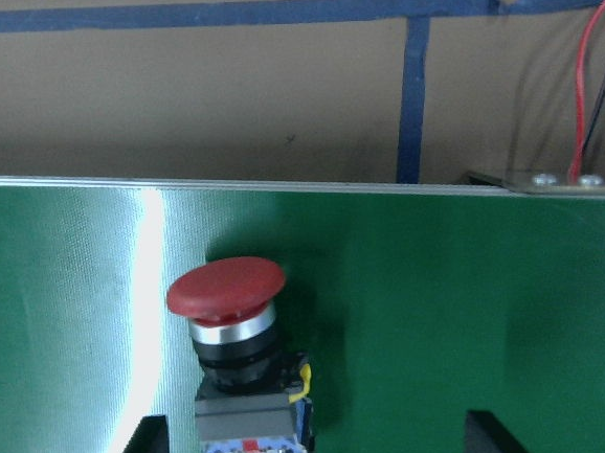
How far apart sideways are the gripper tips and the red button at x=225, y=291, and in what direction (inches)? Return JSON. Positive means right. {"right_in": -1.1}
